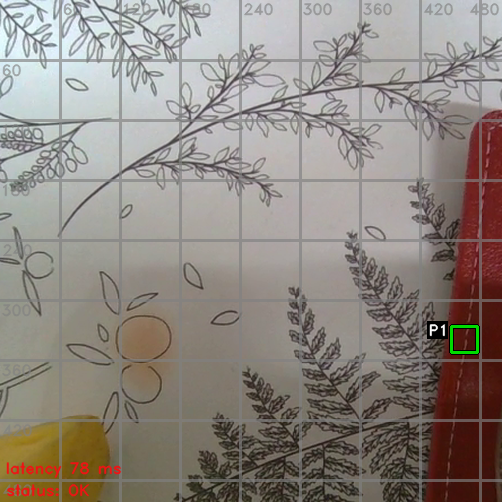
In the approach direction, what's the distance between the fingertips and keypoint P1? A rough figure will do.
7 mm

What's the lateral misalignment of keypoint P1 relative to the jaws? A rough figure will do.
29 mm to the right

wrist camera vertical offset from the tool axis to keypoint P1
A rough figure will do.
19 mm up

